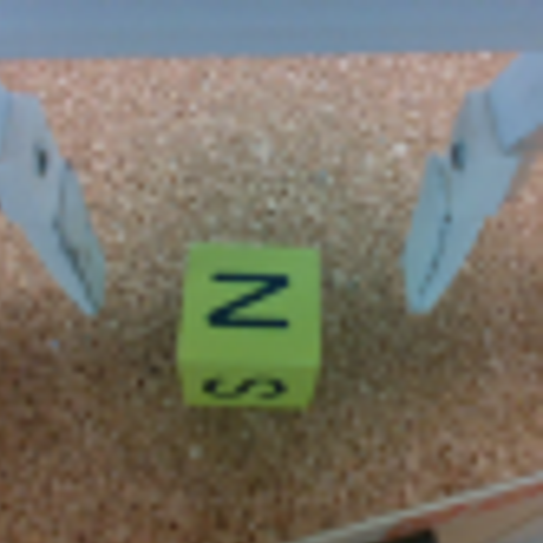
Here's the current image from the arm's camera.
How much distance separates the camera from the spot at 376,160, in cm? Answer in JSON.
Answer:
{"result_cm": 25}
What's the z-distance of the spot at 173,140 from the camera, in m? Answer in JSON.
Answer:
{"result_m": 0.25}
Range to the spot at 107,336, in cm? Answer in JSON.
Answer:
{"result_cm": 20}
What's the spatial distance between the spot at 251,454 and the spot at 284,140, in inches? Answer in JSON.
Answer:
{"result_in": 5}
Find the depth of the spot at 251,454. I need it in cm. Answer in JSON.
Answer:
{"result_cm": 19}
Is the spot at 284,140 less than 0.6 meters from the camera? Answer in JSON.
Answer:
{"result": true}
